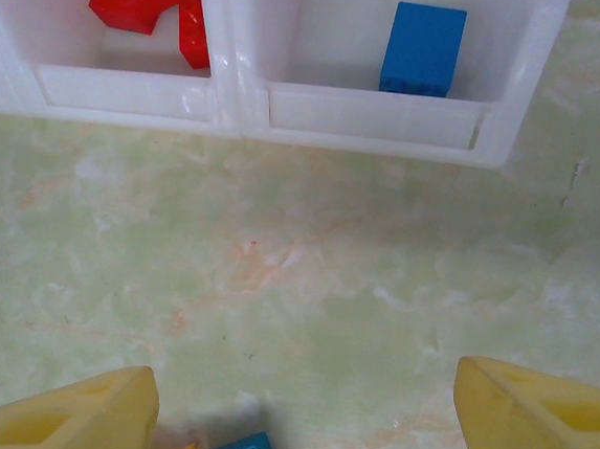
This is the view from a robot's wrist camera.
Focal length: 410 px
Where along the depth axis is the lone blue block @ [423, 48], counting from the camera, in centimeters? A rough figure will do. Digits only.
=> 18
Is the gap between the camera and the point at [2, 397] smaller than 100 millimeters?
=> No
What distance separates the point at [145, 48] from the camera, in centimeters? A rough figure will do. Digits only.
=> 24
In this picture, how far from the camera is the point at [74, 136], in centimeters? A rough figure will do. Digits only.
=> 24
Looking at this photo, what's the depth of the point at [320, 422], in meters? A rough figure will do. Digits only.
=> 0.20
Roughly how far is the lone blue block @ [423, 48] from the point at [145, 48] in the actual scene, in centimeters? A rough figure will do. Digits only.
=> 16
